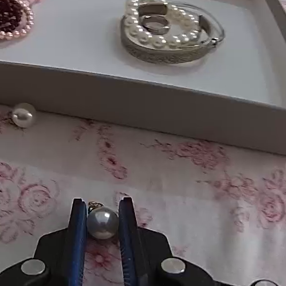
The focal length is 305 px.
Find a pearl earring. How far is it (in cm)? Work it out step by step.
Pixel: (102, 224)
Edges: (100, 240), (104, 206)
Size in pixels = sqrt((104 - 100)^2 + (240 - 206)^2) = 34 px
True size ≈ 1.4 cm
Distance from the camera = focal length * true size / size in pixels = 305 * 1.4 / 34 = 12.6 cm
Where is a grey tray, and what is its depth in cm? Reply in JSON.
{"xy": [84, 89], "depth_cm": 14.2}
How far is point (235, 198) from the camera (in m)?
0.13
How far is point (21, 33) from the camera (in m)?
0.21
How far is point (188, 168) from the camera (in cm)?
14.4
